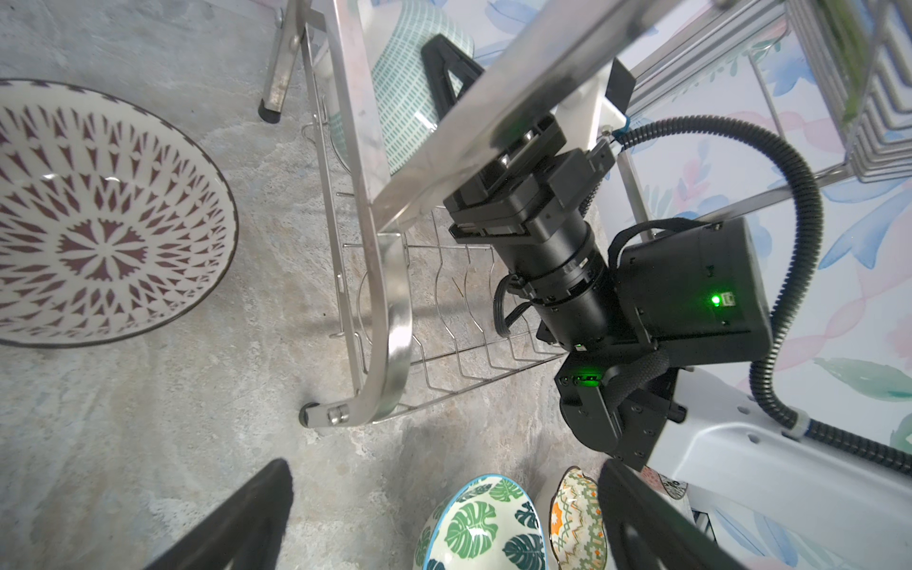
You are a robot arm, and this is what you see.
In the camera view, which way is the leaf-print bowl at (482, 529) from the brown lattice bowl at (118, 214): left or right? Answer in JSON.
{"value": "right"}
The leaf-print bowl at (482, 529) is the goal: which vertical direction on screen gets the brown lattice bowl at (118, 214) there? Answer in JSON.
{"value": "down"}
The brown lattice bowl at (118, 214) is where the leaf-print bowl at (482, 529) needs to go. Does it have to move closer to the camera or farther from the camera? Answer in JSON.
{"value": "closer"}
